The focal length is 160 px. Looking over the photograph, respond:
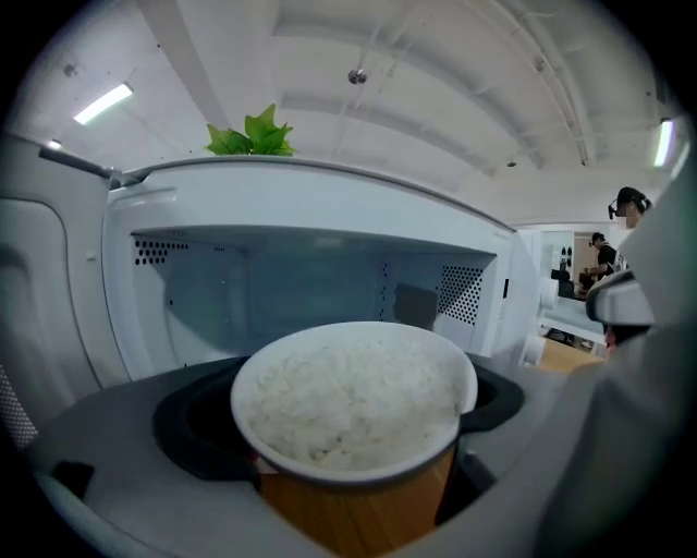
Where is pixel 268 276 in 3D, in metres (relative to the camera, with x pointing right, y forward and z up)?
(-0.160, 0.305, 0.002)

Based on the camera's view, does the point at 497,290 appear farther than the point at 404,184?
Yes

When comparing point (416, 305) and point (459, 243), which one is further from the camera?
point (416, 305)

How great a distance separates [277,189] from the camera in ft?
0.227

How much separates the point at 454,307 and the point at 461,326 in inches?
0.98

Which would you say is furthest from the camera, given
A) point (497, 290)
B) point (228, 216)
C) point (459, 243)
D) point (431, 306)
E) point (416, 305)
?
point (416, 305)

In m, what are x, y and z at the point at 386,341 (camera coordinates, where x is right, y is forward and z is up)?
(0.023, 0.098, -0.040)

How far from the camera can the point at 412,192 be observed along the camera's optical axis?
90mm

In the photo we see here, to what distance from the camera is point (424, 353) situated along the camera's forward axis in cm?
8.5

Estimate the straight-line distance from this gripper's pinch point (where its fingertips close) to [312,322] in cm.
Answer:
25.8

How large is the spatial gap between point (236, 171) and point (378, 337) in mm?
121

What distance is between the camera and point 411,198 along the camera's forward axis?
91 millimetres

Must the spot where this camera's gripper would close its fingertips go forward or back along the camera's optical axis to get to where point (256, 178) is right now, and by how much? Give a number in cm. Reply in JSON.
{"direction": "back", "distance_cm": 4.5}

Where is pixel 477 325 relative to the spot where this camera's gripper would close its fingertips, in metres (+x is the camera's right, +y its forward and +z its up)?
(0.134, 0.042, 0.000)

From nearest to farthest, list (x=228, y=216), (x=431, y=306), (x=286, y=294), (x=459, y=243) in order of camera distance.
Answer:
(x=228, y=216), (x=459, y=243), (x=431, y=306), (x=286, y=294)

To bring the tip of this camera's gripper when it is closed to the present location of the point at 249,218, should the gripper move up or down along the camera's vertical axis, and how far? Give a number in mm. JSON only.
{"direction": "up", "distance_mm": 81}

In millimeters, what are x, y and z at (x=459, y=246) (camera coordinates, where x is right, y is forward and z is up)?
(85, 112, 24)

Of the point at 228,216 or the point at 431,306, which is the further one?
the point at 431,306

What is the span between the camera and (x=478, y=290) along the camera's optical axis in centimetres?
15.3

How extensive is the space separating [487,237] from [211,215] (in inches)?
7.93

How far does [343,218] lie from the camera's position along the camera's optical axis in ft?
0.266

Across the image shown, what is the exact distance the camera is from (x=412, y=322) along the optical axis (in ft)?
0.859

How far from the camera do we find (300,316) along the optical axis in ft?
1.107

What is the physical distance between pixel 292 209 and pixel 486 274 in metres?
0.188

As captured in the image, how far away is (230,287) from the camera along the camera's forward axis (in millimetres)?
230

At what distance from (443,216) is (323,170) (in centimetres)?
8.3

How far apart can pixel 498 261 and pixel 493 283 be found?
24mm
